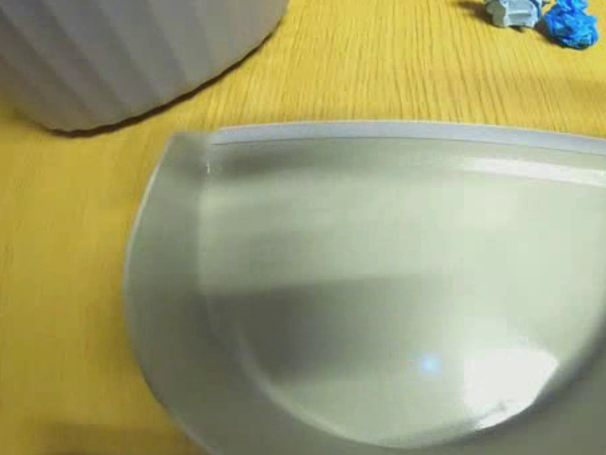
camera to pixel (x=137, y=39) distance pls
approximately 17.2 cm
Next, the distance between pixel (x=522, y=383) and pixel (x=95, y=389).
approximately 19.0 cm
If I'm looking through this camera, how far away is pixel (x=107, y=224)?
approximately 21.3 cm
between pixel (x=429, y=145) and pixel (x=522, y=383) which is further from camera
pixel (x=429, y=145)
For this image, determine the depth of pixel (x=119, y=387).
approximately 17.6 cm
